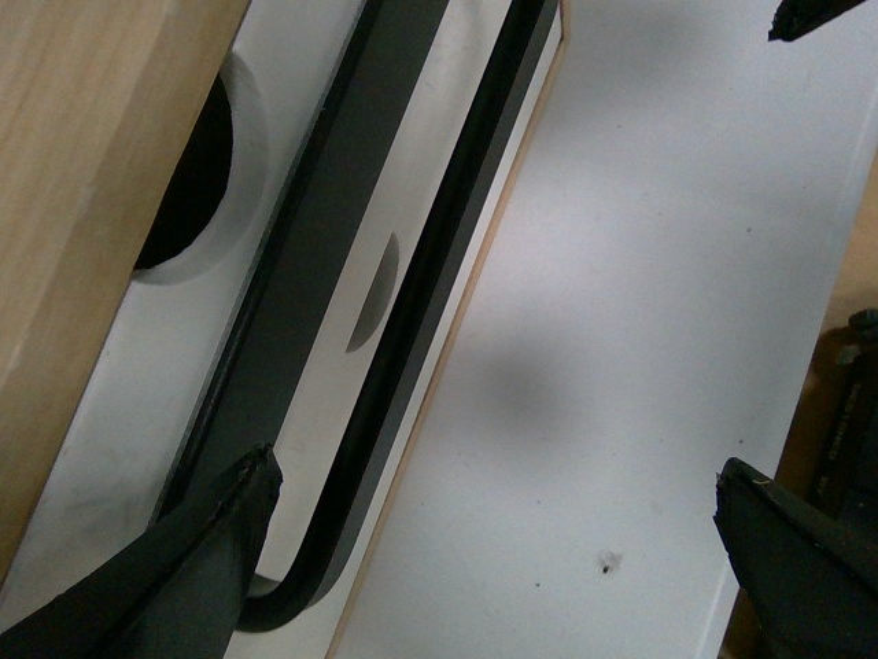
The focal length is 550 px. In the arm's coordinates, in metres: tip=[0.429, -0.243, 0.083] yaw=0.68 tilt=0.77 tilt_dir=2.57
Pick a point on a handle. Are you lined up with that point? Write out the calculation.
Handle: pixel (317, 234)
Where the gripper would land if it went straight down: (553, 450)
Gap right in the image ~ -0.036 m
Gap up in the image ~ 0.045 m
Image right, in the arm's axes = (cos(yaw), sin(yaw)) = (cos(0.68), sin(0.68)) = (0.778, 0.629)
Image up, in the arm's axes = (-sin(yaw), cos(yaw)) = (-0.629, 0.778)
Move = gap right * image right + gap up * image up = -0.036 * (0.778, 0.629) + 0.045 * (-0.629, 0.778) = (-0.056, 0.012) m
Goal = tip + move = (0.429, -0.243) + (-0.056, 0.012) = (0.373, -0.231) m
Length of the move = sqrt((-0.056)**2 + 0.012**2) = 0.057 m
Lined up (within 0.02 m)? 0.057 >= 0.02, so no
